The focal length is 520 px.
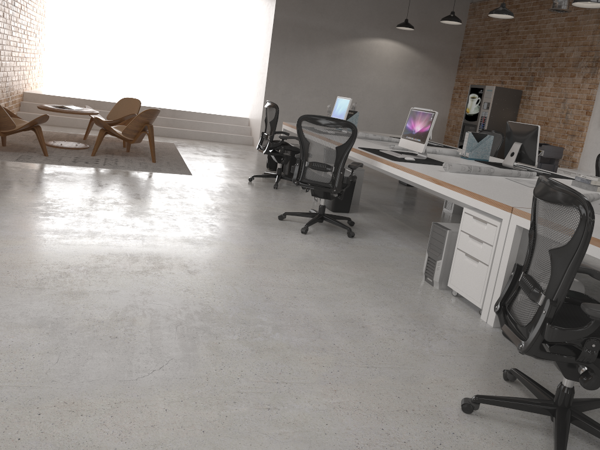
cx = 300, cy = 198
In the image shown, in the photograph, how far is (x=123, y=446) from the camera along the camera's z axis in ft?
5.94

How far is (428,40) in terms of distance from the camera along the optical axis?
36.2 feet

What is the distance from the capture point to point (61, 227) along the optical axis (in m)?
4.02

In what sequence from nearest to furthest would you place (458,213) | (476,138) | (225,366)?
(225,366)
(476,138)
(458,213)

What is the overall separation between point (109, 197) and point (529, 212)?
150 inches

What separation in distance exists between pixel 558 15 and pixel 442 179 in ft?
21.5

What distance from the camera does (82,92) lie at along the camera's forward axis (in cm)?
1222

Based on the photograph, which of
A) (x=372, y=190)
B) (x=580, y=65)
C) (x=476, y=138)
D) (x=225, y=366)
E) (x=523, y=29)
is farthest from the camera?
(x=523, y=29)

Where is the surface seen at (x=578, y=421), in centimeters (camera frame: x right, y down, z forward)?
(117, 93, 217)

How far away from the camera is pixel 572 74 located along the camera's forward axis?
8.46 m

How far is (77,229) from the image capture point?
402cm

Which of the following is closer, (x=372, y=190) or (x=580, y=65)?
(x=372, y=190)

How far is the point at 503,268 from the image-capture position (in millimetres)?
3217

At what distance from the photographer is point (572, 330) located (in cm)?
189

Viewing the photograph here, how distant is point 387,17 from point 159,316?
933 cm

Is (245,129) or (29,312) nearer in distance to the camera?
(29,312)

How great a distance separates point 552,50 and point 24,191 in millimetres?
8372

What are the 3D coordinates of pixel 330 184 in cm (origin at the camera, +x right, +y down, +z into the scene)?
(28, -13, 474)

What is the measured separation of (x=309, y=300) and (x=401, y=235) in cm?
215

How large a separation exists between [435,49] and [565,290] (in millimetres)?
10059

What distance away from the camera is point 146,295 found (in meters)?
3.04

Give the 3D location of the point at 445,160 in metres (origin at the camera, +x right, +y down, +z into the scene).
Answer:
(1.51, -0.39, 5.41)
